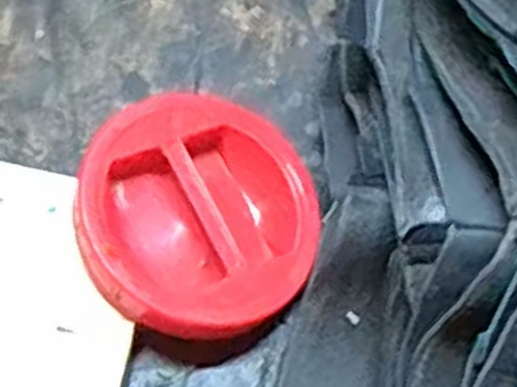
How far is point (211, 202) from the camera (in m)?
0.44
